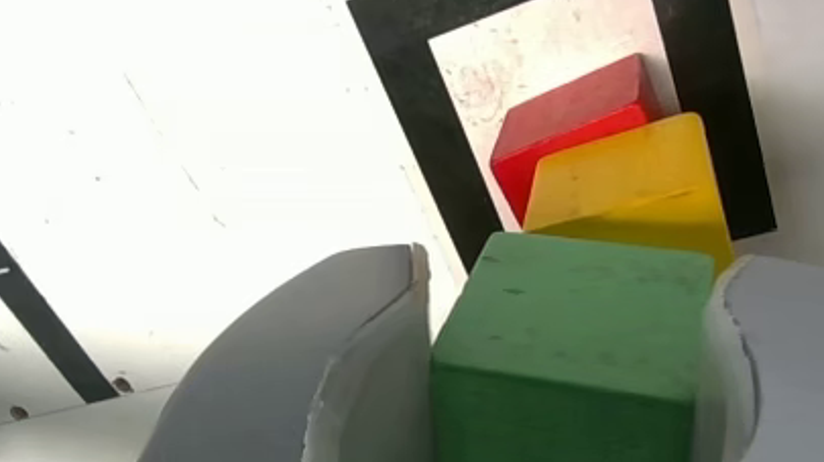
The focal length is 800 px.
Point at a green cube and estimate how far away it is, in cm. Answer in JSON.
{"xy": [566, 353], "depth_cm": 11.5}
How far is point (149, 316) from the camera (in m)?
0.311
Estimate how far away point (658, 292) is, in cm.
12.5
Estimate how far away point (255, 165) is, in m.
0.262
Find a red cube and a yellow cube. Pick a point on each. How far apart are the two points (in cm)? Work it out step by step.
Red cube: at (607, 102), depth ≈ 19.7 cm
Yellow cube: at (633, 186), depth ≈ 16.6 cm
Difference across the image ≈ 2.6 cm
Depth difference = 19.7 - 16.6 = 3.1 cm
Distance = √(difference across the image² + depth difference²) = √(2.6² + 3.1²) = 4.0 cm
